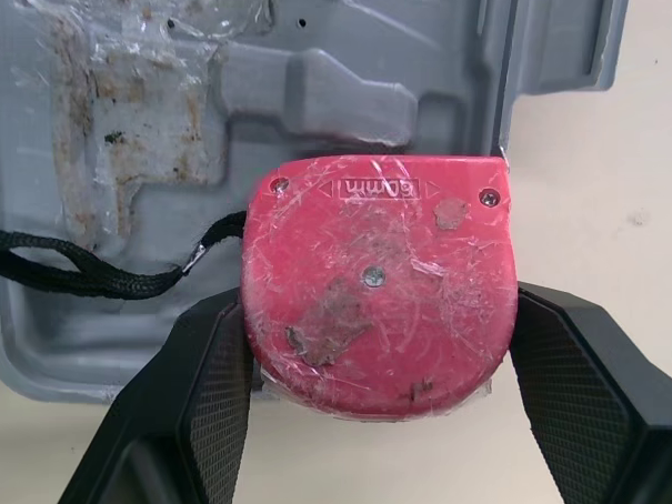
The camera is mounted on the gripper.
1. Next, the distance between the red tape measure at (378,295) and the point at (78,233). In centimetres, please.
Approximately 6.7 centimetres.
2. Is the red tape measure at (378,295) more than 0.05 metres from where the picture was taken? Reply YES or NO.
YES.
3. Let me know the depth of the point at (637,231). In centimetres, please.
Approximately 14.9 centimetres.
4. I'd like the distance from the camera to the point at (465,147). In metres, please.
Approximately 0.121 metres.
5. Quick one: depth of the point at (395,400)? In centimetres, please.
Approximately 8.4 centimetres.
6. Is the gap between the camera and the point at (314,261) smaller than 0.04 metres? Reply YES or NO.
NO.
